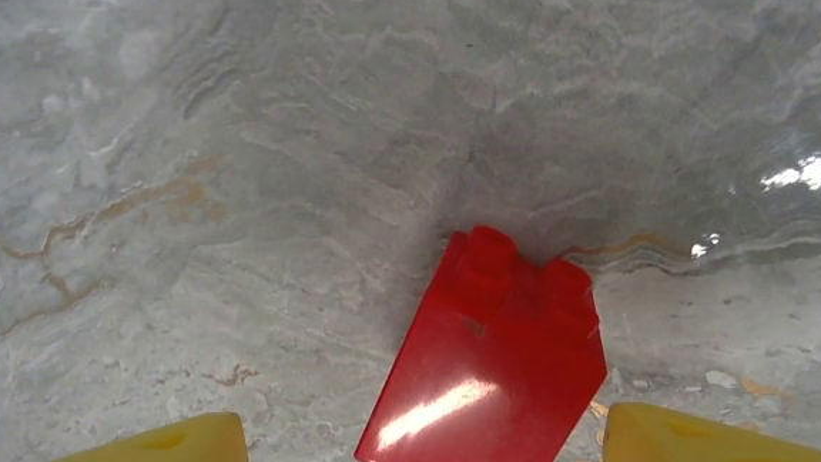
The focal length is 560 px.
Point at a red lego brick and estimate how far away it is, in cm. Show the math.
Position in the image: (485, 380)
Edges: (406, 335), (580, 416)
Size in the image = √((580 − 406)² + (416 − 335)²) = 192 px
True size ≈ 3.1 cm
Distance from the camera = focal length × true size ÷ size in the image = 560 × 3.1 ÷ 192 = 9.0 cm
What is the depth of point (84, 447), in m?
0.163
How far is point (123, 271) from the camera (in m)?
0.140
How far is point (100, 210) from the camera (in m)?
0.136
